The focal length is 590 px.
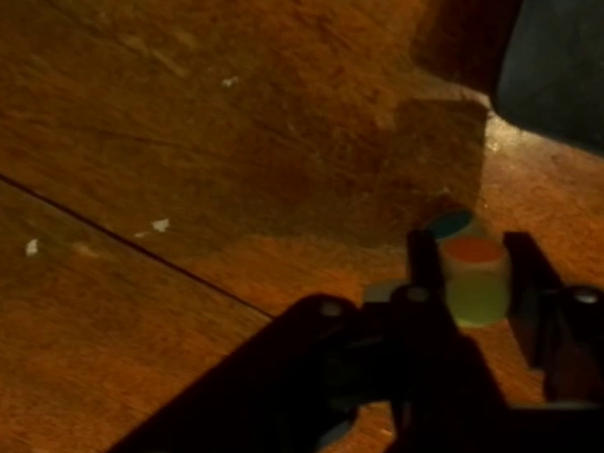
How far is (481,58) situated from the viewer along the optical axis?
0.169 m

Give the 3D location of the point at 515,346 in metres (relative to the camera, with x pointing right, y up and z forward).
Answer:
(0.077, -0.043, 0.210)

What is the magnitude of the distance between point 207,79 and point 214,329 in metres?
0.083

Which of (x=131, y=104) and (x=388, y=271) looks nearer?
(x=131, y=104)

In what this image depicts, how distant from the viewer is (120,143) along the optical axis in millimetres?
178

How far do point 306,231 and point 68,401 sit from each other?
0.337 ft

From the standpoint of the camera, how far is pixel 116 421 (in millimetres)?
218

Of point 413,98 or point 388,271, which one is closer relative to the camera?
point 413,98

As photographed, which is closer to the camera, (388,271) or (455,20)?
(455,20)

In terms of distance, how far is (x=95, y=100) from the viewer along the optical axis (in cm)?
17.3

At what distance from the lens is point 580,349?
10.3 cm

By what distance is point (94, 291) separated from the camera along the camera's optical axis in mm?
197

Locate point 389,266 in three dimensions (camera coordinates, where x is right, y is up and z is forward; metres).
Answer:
(0.029, -0.013, 0.196)

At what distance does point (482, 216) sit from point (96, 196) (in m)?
0.120

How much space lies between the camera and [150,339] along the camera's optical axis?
0.673 ft

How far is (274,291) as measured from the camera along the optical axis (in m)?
0.198

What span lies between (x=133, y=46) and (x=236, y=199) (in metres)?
0.052
